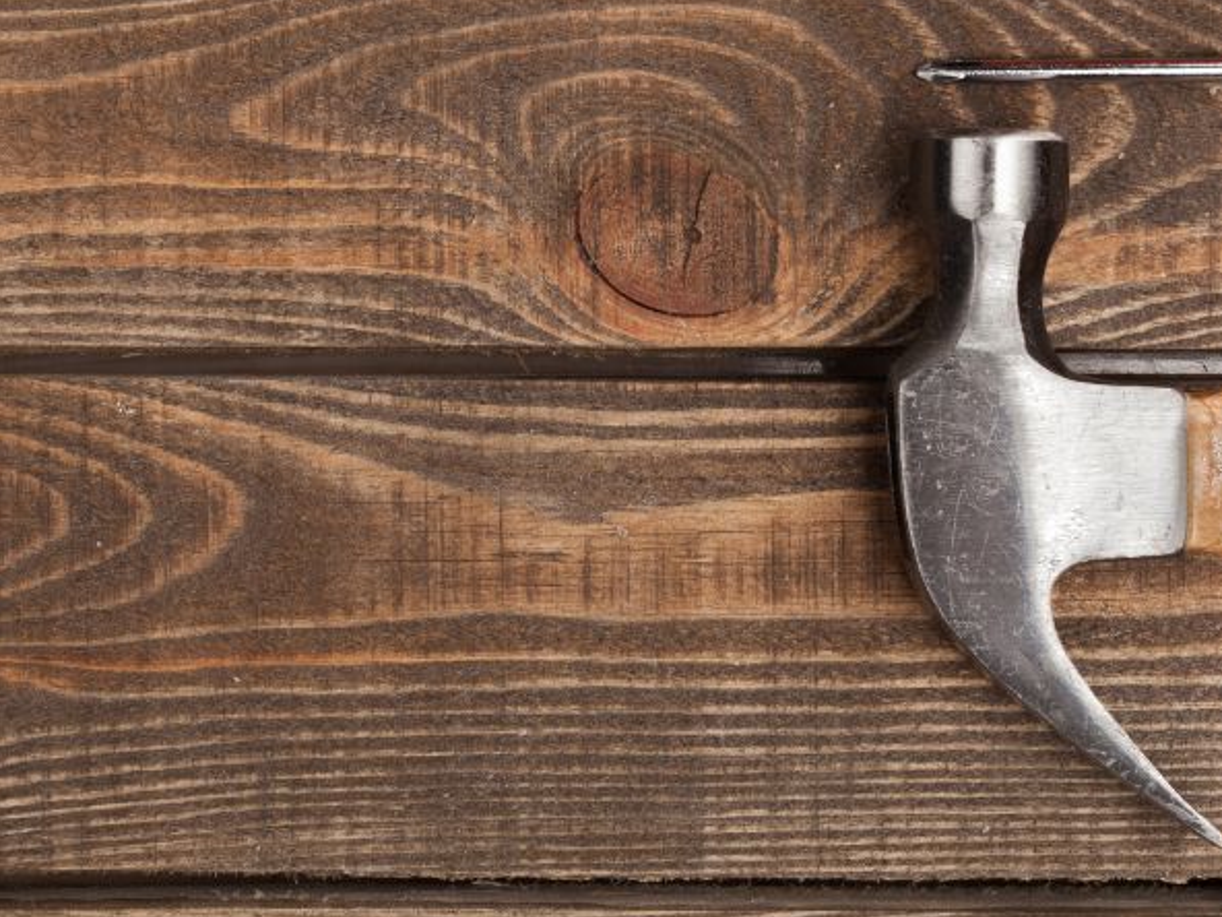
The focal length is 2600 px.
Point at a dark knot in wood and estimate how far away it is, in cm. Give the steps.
Location: (676, 230)
Opposite edges: (581, 178), (766, 286)
Apparent span = √((766 - 581)² + (286 - 178)²) = 214 px
Physical span ≈ 4.1 cm
Depth = focal length · physical span / apparent span = 2600 · 4.1 / 214 = 49.8 cm
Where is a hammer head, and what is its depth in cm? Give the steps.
Location: (1024, 449)
Opposite edges: (971, 137), (1194, 831)
Apparent span = √((1194 - 971)² + (831 - 137)²) = 729 px
Physical span ≈ 13.2 cm
Depth = focal length · physical span / apparent span = 2600 · 13.2 / 729 = 47.1 cm
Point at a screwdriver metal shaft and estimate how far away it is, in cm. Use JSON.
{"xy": [1187, 73], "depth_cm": 48.2}
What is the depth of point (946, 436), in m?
0.473
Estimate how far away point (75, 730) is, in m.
0.495
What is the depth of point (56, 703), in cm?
49.5
